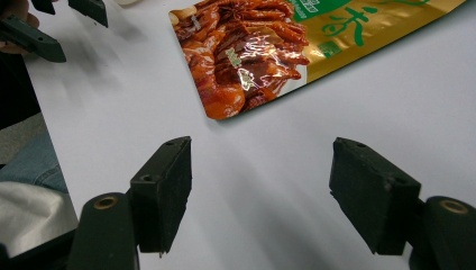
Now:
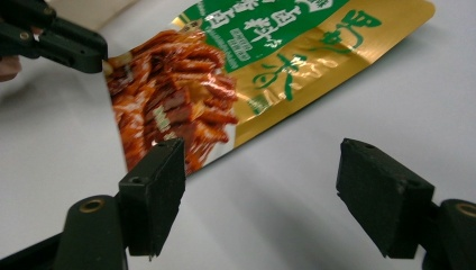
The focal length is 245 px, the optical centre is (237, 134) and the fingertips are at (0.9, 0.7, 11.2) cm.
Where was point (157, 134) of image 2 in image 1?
[230, 70]
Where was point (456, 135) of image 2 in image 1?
out of view
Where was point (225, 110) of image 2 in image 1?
[296, 53]
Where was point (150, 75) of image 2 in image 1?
[219, 23]
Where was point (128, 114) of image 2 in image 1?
[198, 55]
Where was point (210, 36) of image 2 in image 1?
out of view
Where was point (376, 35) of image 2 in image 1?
out of view
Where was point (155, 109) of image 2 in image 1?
[226, 50]
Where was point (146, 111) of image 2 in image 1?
[217, 52]
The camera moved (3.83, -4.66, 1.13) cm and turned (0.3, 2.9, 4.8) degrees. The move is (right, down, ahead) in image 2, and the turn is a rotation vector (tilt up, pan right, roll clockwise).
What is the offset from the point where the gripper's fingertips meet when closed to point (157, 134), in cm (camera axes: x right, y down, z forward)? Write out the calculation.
Same point in image 1: (230, 70)
Lens distortion: small
Corrected for the turn = (230, 70) rotated by (-0.3, -2.9, -4.8) degrees = (212, 72)
Shift in y = 72 − 134 = -62 px
Pixels from centre = 72 − 134 = -62 px
Depth = (focal length × move down − pixels from centre × move ahead) / shift = (245 × (-4.66) − (-62) × 1.13) / (-62) = (-1141.7 − (-70.06)) / (-62) = -1071.64 / (-62) = 17.3 cm
Right of the camera = (x − centre x) × depth / focal length = (157 − 237) × 17.3 / 245 = -5.6 cm
Down from the camera = (y − centre y) × depth / focal length = (134 − 134) × 17.3 / 245 = 0.0 cm
Offset = (right, down, depth) − fingertips = (-5.6, 0.0, 17.3) − (0.9, 0.7, 11.2) = (-6.5, -0.7, 6.1) cm
Would the fingertips close on that exact spot? no
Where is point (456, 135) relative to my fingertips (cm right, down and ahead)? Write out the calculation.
Same point in image 1: out of view, so can't triangulate
Depth ≈ 13.3 cm
Right of the camera = (x − centre x) × depth / focal length = (456 − 237) × 13.3 / 245 = 11.9 cm
Down from the camera = (y − centre y) × depth / focal length = (135 − 134) × 13.3 / 245 = 0.1 cm
Offset = (right, down, depth) − fingertips = (11.9, 0.1, 13.3) − (0.9, 0.7, 11.2) = (11.0, -0.6, 2.1) cm
Would the fingertips close on that exact spot? no
